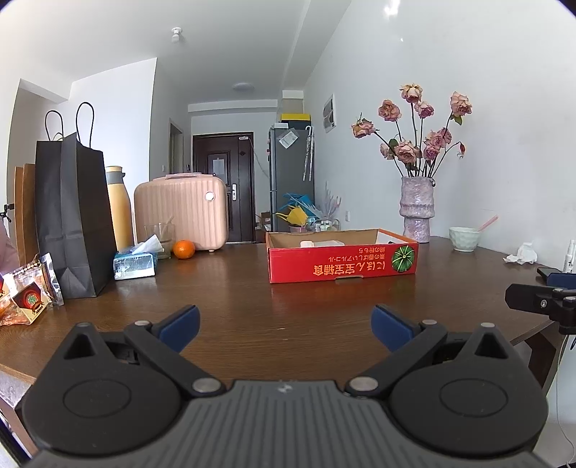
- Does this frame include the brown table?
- yep
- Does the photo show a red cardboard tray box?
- yep
